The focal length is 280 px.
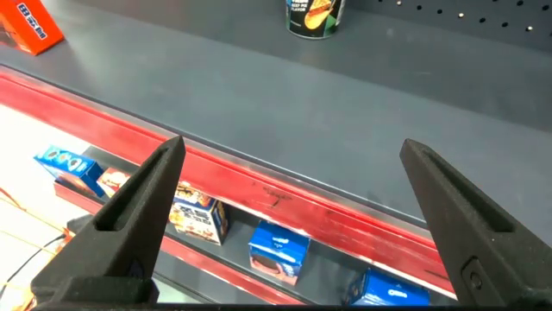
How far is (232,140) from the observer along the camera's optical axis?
23.4 centimetres

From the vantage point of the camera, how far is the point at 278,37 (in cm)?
32.1

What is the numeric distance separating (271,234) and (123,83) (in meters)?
0.300

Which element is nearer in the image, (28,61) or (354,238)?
(354,238)

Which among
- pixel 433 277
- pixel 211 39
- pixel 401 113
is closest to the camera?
pixel 433 277

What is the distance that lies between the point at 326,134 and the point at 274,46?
0.134m

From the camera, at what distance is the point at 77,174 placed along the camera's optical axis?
581 mm

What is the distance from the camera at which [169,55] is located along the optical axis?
0.302 metres

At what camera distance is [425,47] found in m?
0.312

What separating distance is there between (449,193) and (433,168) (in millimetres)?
14

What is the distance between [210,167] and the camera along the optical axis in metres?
0.230

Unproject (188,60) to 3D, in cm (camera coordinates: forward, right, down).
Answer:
(29.8, -9.1, -10.1)

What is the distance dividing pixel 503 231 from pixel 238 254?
51.8cm

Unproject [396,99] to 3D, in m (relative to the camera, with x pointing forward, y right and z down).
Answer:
(0.263, 0.114, -0.052)

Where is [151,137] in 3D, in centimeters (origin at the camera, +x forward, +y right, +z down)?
(24.2, -10.6, -1.6)

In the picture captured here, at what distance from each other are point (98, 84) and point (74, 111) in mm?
34

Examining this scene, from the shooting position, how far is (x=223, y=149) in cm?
22.8

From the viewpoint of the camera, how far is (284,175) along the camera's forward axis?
0.215 metres

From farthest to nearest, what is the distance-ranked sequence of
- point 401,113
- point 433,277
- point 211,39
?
point 211,39
point 401,113
point 433,277

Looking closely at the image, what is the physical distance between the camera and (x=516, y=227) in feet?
0.253

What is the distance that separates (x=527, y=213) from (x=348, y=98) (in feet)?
0.522
